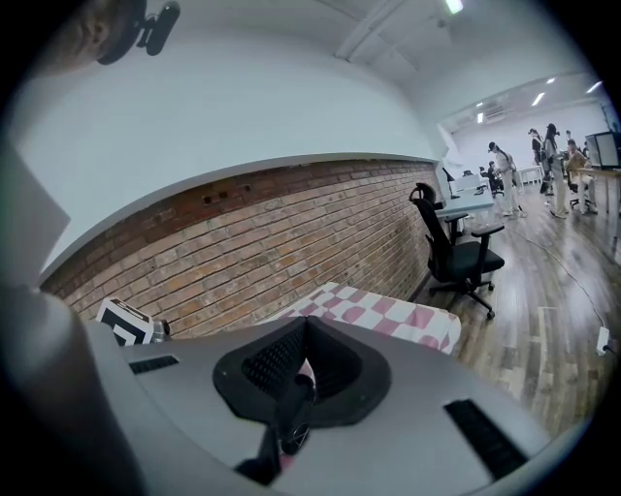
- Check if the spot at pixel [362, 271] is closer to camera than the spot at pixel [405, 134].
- yes
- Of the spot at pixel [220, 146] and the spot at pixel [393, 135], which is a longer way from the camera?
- the spot at pixel [393, 135]
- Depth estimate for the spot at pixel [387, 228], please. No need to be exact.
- 1108 millimetres
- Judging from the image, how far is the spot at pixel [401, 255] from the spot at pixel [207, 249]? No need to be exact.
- 1402 millimetres
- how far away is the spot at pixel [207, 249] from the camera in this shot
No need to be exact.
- 559 millimetres
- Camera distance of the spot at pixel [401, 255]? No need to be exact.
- 1185 millimetres
